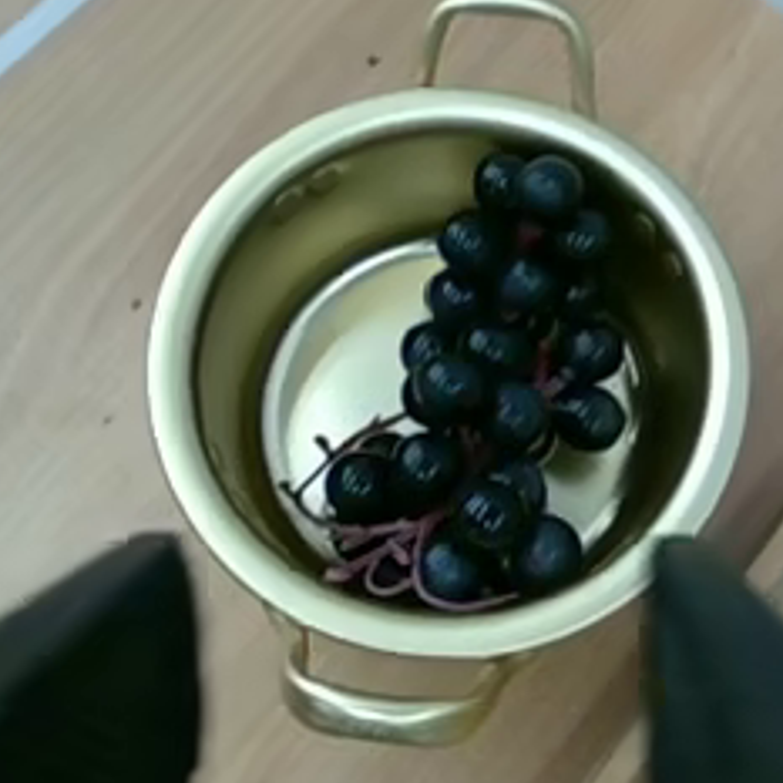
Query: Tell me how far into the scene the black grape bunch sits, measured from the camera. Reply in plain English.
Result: From the lens, the black grape bunch is about 37.1 cm away.
